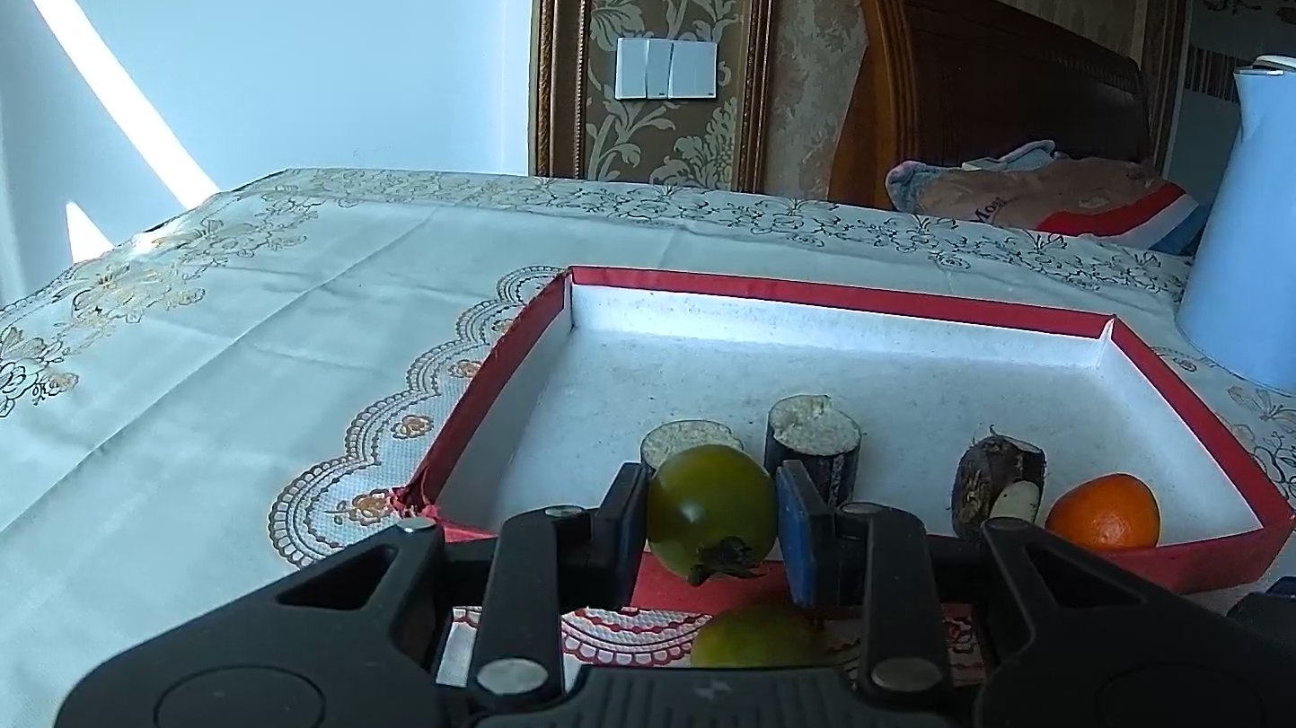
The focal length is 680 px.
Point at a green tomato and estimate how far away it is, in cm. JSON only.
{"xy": [710, 499], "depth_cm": 13.8}
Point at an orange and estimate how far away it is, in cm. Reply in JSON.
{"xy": [1110, 512], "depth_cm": 18.7}
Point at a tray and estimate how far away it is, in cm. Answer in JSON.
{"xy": [611, 354], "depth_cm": 33.3}
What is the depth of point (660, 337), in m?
0.351
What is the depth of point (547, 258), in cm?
44.8
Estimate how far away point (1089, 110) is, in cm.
179.4
